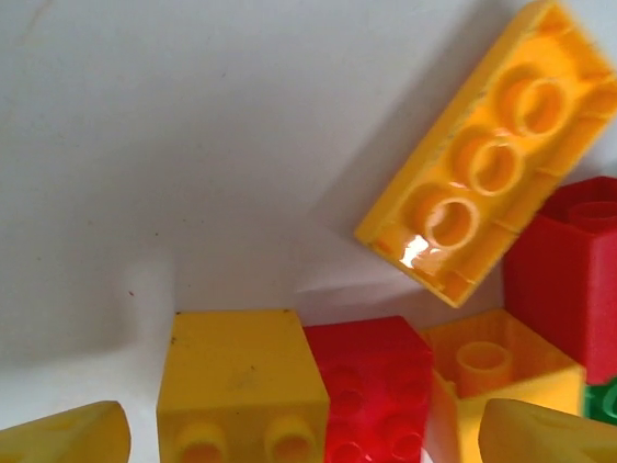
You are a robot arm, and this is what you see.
Where do I need to move, side to side and up and down, to be pointing at the long yellow brick at (504, 148)? In millimetres, please.
Answer: 46 mm right and 53 mm up
L/R offset to the red brick at (367, 422) from the tips? In millimetres, please.
Answer: 16 mm right
Tool tip moves 21 mm along its heading. Still short of the red brick at (367, 422) afterwards? Answer yes or no.
Answer: no
How far the fingers are from the square yellow brick at (241, 411)? In millimetres, please.
Answer: 21 mm
Question for the scene: gripper goes 74 mm ahead in its facing direction — is the long yellow brick at (504, 148) still beyond it? Answer yes or no.
Answer: no
